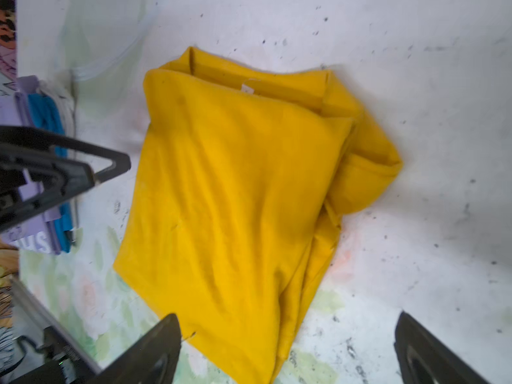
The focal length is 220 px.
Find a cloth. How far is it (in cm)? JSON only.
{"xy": [257, 165], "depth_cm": 15.3}
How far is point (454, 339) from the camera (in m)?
0.131
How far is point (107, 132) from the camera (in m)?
0.287
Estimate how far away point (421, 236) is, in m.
0.135
